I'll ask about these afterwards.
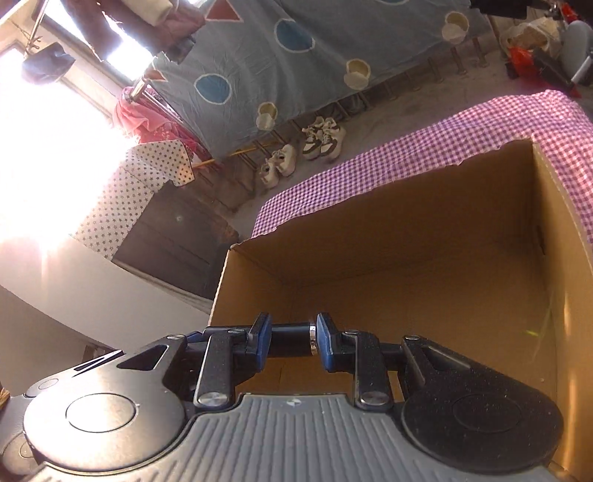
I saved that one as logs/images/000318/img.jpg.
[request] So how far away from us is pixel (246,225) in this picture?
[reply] 151.2 centimeters
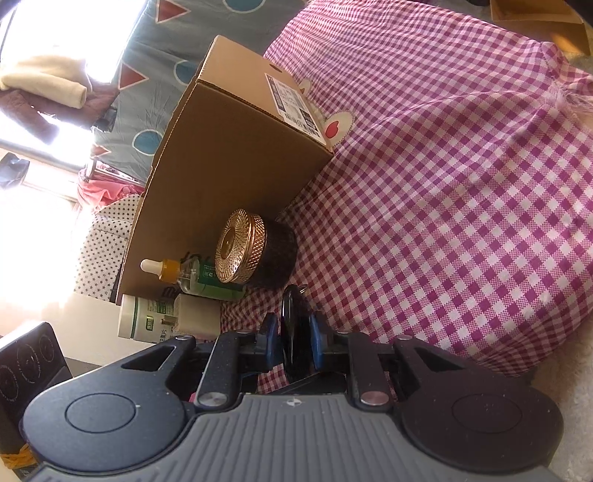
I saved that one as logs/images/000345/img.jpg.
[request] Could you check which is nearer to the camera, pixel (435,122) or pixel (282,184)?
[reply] pixel (435,122)
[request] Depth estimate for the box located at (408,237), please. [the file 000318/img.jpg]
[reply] 23.1 centimeters
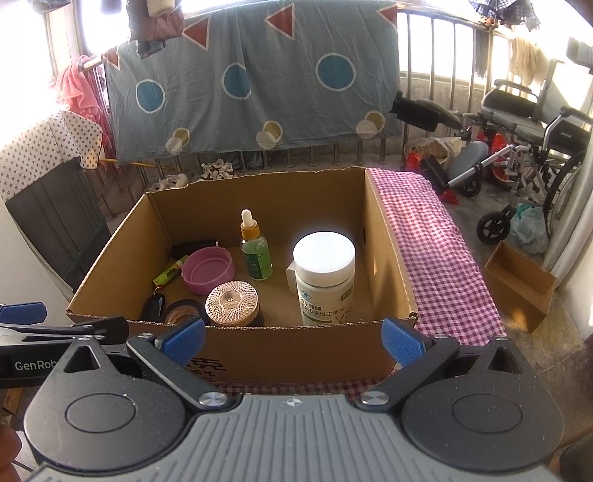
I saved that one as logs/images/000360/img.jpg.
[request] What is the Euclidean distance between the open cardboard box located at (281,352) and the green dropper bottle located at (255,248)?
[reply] 14.3 centimeters
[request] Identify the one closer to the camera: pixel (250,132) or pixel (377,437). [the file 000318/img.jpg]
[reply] pixel (377,437)
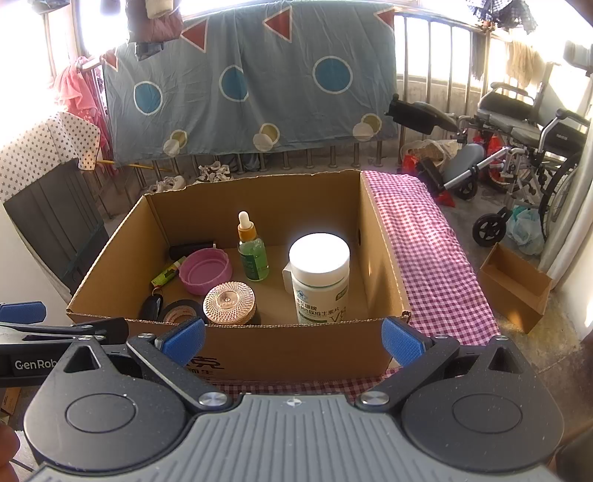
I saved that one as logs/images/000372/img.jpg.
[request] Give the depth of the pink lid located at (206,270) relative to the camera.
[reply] 35.3 centimeters
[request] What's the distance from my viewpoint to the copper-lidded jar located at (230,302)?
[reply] 26.9 centimeters
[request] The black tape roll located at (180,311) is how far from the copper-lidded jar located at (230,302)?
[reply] 8.4 centimeters
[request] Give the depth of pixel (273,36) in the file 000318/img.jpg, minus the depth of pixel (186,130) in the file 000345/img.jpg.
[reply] 85.3 centimeters
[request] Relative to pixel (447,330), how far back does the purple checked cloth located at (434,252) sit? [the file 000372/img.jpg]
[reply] 9.3 centimeters
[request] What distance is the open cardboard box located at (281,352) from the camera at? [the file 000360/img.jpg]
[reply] 19.3 centimeters
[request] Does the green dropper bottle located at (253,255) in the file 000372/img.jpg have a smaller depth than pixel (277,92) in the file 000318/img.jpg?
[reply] yep
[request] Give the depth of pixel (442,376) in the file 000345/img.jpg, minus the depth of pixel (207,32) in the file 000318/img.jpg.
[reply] -92.7 centimeters
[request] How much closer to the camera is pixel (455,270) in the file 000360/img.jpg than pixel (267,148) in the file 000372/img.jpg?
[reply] 119.0 centimeters
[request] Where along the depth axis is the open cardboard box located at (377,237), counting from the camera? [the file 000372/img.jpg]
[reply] 24.7 centimeters
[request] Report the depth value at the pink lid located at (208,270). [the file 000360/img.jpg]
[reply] 34.7 centimeters
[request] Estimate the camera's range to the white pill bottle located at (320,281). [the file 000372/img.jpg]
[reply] 21.4 centimeters
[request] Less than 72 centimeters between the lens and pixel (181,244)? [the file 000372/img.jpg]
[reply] yep
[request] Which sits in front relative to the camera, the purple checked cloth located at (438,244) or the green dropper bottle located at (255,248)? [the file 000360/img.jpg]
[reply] the green dropper bottle
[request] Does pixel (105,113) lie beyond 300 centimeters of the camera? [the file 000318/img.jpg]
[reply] nope
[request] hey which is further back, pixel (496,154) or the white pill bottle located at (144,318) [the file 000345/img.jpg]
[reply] the white pill bottle located at (144,318)
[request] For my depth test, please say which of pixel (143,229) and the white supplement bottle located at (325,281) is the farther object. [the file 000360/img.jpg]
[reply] pixel (143,229)
